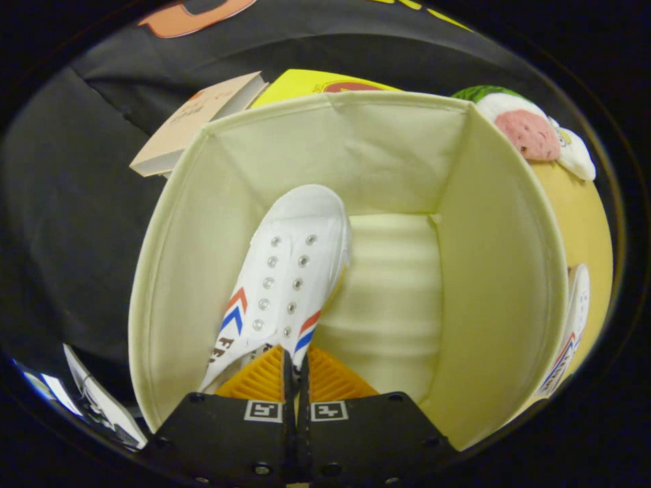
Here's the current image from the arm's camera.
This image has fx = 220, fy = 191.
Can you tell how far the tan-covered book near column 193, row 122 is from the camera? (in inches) 8.6 inches
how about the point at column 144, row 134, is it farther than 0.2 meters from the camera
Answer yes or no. Yes
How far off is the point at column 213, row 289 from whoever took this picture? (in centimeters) 13.3 centimeters
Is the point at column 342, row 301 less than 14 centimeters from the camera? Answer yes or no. No
